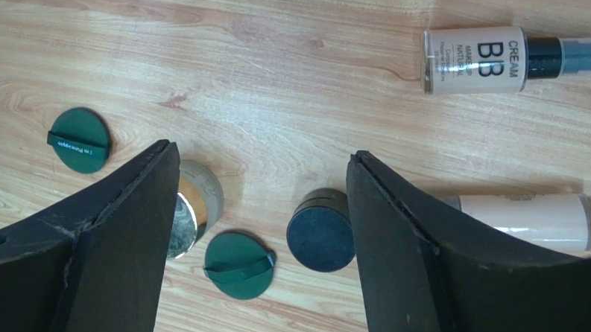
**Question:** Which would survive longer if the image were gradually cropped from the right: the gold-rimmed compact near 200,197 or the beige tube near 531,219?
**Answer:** the gold-rimmed compact

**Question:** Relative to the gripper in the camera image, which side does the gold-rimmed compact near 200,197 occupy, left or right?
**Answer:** left

